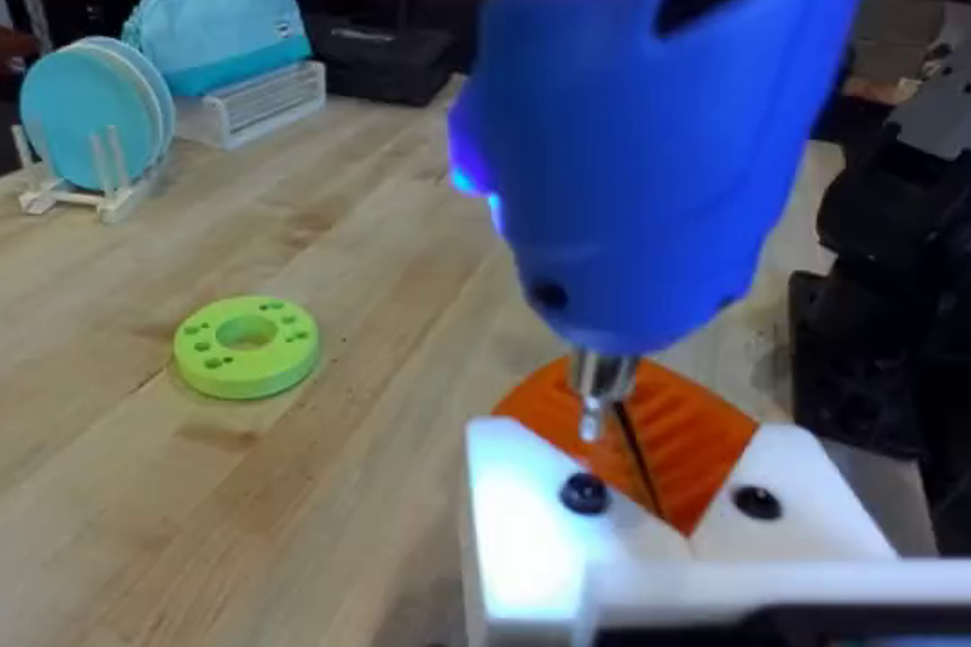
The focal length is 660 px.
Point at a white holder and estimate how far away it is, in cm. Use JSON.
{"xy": [51, 191], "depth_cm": 58.2}
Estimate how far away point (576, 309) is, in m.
0.10
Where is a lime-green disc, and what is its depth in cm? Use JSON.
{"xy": [249, 337], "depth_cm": 44.3}
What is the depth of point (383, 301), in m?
0.50
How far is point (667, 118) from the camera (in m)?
0.07
